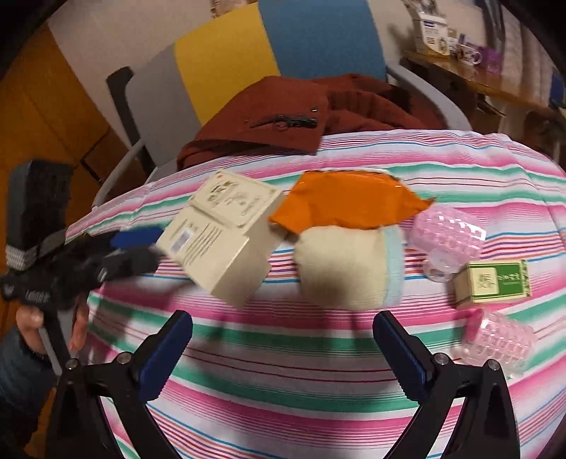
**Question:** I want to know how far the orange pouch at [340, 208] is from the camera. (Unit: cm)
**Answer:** roughly 15.3 cm

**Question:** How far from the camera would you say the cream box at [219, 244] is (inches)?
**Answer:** roughly 6.5 in

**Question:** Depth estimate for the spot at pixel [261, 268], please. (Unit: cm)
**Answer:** roughly 18.6 cm

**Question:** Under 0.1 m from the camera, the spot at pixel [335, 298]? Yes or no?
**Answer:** no

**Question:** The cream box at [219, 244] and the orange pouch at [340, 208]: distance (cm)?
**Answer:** roughly 9.5 cm

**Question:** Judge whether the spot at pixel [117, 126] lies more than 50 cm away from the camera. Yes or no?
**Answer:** yes

